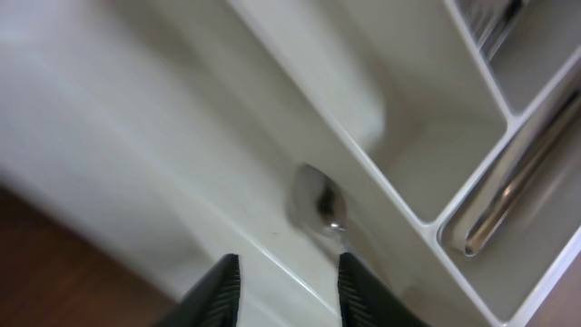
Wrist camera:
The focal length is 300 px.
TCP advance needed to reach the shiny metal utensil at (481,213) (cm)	10.4
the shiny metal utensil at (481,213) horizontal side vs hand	right
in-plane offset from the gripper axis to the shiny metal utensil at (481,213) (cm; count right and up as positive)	13.8, -5.3
